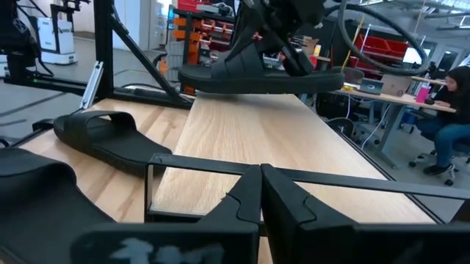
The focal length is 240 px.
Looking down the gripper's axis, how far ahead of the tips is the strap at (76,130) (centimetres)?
29.6 centimetres
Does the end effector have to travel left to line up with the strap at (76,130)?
yep
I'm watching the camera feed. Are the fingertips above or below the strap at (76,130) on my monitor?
below
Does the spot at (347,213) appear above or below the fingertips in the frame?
below
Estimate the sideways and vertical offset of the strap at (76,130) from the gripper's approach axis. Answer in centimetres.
left 29.8 centimetres, then down 8.9 centimetres
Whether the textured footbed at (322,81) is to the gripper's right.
yep
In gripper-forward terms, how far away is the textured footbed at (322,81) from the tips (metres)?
0.269 metres
